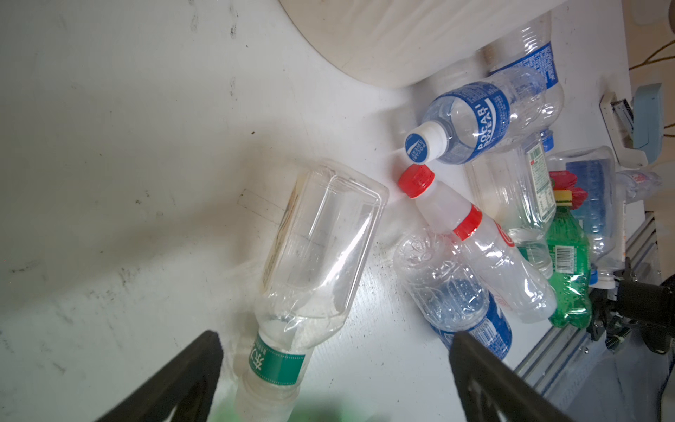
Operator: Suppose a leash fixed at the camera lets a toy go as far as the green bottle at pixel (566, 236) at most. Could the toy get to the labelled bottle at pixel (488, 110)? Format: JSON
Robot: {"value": "yes"}
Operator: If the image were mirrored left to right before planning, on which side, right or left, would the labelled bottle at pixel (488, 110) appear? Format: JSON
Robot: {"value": "left"}
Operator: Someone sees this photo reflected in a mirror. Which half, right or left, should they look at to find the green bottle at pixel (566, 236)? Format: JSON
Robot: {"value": "left"}
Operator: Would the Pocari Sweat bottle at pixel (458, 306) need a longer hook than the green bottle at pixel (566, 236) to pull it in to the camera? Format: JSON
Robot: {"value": "no"}
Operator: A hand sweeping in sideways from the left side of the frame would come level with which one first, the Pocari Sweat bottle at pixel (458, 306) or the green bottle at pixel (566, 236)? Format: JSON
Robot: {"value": "the Pocari Sweat bottle"}
